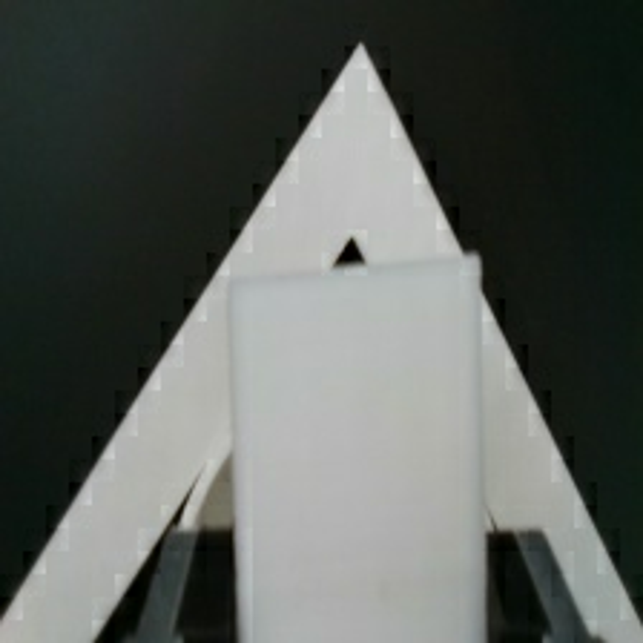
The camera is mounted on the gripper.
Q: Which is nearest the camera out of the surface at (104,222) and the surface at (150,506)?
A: The surface at (150,506).
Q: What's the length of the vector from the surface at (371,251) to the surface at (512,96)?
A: 6.2 cm.
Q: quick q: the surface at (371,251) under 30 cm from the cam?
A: Yes.
